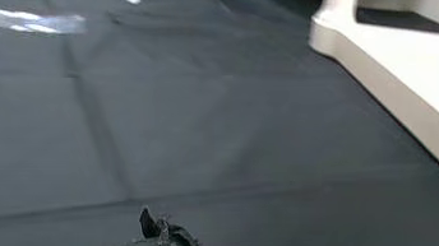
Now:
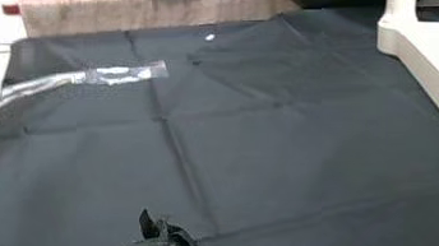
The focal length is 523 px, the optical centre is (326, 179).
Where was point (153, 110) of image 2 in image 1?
[66, 64]
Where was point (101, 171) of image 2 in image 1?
[0, 119]
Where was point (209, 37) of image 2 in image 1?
[133, 0]
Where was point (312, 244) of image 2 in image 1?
[234, 218]
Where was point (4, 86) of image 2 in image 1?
out of view
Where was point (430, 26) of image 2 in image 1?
[367, 26]
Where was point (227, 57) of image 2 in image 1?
[152, 23]
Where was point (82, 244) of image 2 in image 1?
out of view
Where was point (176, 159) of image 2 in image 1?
[90, 118]
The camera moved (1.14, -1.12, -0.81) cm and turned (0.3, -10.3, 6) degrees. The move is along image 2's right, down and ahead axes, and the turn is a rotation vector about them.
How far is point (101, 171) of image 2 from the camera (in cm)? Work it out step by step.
Match in image 1: (0, 119)
Lens distortion: small
With the camera's turn undone = (0, 119) rotated by (-0.3, 10.3, -6) degrees = (115, 154)
Disparity in y = 154 − 171 = -17 px
Pixels from centre = 154 − 179 = -25 px
Depth = (focal length × move down − pixels from centre × move ahead) / disparity = (523 × (-1.12) − (-25) × (-0.81)) / (-17) = (-585.76 − 20.25) / (-17) = -606.01 / (-17) = 35.6 cm
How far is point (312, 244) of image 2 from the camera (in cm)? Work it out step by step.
Match in image 1: (234, 218)
Lens distortion: small
With the camera's turn undone = (234, 218) rotated by (-0.3, 10.3, -6) degrees = (333, 225)
Disparity in x = 333 − 312 = 21 px
Pixels from centre = 333 − 326 = 7 px
Depth = (focal length × move right − pixels from centre × move ahead) / disparity = (523 × 1.14 − 7 × (-0.81)) / 21 = (596.22 − (-5.67)) / 21 = 601.89 / 21 = 28.7 cm
